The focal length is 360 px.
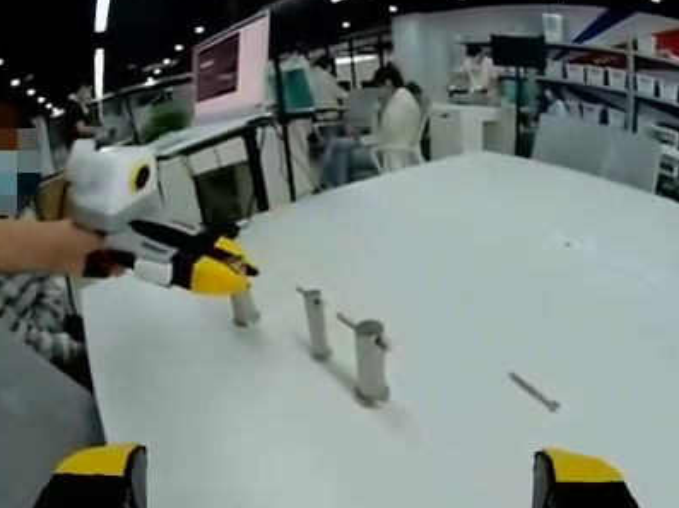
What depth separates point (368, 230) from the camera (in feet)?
1.824

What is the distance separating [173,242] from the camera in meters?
0.310

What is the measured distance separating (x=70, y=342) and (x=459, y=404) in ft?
2.602

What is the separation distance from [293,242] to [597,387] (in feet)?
1.442

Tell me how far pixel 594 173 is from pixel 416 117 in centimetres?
166.9

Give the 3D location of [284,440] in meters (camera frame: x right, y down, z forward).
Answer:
(-0.038, 0.128, 0.225)

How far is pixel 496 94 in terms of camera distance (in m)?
4.044

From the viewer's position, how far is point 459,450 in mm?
202

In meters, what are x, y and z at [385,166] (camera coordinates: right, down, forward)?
(0.303, -0.578, 2.335)

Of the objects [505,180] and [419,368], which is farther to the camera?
[505,180]

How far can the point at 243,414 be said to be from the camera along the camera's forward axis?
248 mm

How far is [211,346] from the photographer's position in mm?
328

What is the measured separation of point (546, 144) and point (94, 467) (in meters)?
1.269

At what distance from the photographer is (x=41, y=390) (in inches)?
8.41

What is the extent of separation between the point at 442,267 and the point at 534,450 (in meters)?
0.262

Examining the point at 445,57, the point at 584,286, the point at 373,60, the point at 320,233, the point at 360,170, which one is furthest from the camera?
the point at 373,60

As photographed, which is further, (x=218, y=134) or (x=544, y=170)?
(x=544, y=170)

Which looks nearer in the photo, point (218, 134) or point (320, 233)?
point (320, 233)

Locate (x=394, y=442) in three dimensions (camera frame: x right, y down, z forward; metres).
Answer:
(0.038, 0.124, 0.216)

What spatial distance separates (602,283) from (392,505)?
36.9 cm

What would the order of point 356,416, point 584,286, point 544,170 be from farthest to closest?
point 544,170
point 584,286
point 356,416

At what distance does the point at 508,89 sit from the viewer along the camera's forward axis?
370.5cm

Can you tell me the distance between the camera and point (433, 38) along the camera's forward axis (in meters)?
4.757
